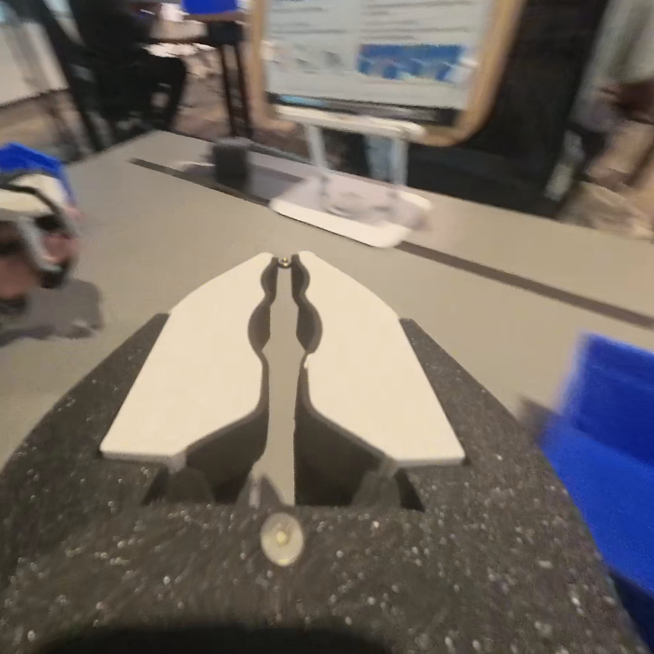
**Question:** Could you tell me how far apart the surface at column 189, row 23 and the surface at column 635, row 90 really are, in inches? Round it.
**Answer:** 101 inches.

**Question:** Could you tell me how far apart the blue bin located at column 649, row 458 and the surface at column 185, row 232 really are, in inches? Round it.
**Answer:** 23 inches.

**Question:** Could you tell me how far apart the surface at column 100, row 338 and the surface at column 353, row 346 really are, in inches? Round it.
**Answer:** 17 inches.

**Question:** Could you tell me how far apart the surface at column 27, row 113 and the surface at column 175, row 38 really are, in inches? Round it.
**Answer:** 114 inches.

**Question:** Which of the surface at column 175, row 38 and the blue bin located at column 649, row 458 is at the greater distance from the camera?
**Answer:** The surface at column 175, row 38.

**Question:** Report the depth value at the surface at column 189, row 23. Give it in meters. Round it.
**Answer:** 2.16 meters.

